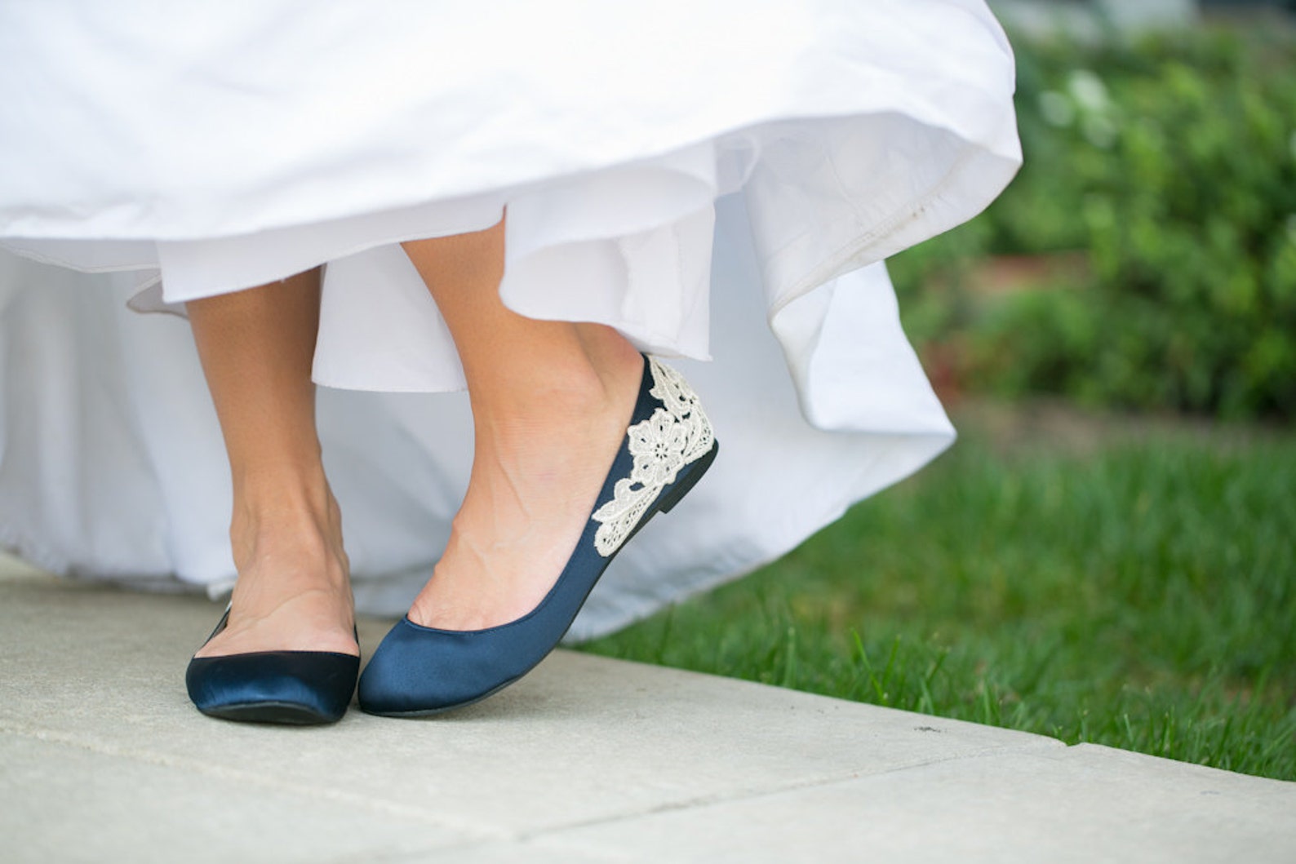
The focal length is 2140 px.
Now determine: the point at (x=290, y=132) or the point at (x=237, y=336), which is farther from the camera? Reply in plain English. As for the point at (x=290, y=132) and the point at (x=237, y=336), the farther away is the point at (x=237, y=336).
Say the depth of the point at (x=486, y=136). Reply in plain English. By my estimate, the point at (x=486, y=136) is 99.3 cm from the camera.
Depth reading at the ivory lace applique? Reply in plain English. Along the camera's viewing axis, the ivory lace applique is 112.3 cm out.
what is distance of the point at (x=690, y=245) to the camera
Reply in plain English. The point at (x=690, y=245) lies at roughly 110.9 cm from the camera.
